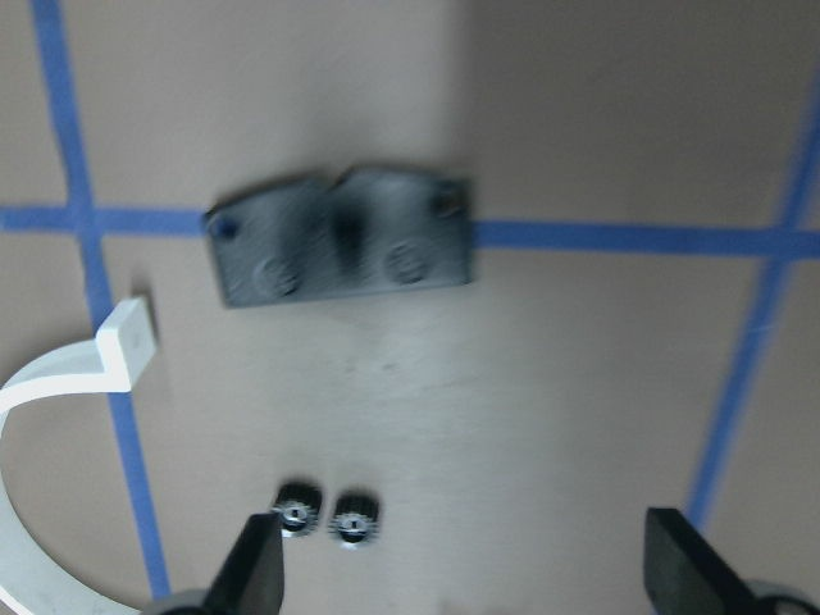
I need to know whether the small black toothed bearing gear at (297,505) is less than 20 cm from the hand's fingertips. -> yes
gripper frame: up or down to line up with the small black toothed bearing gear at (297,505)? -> down
